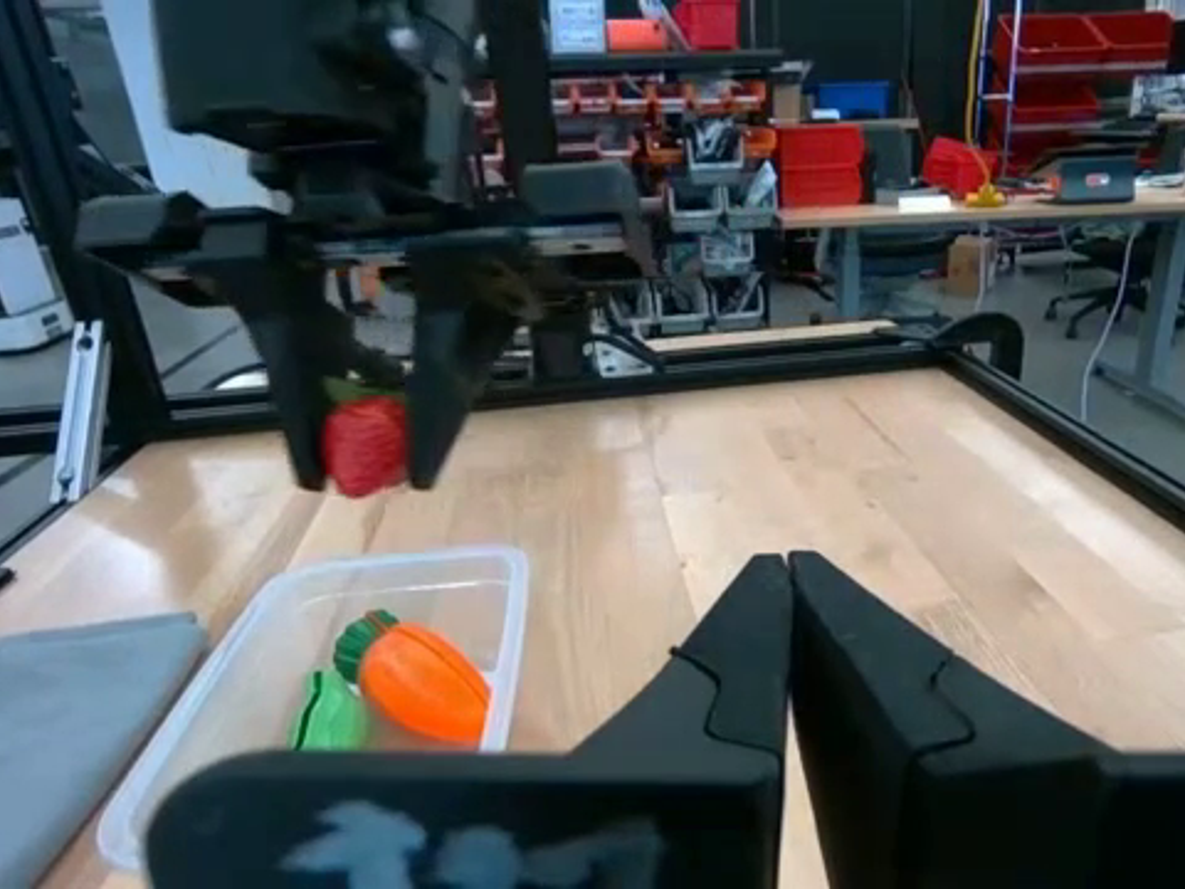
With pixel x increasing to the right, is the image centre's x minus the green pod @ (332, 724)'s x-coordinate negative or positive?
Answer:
positive
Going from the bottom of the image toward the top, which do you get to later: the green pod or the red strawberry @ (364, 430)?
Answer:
the red strawberry
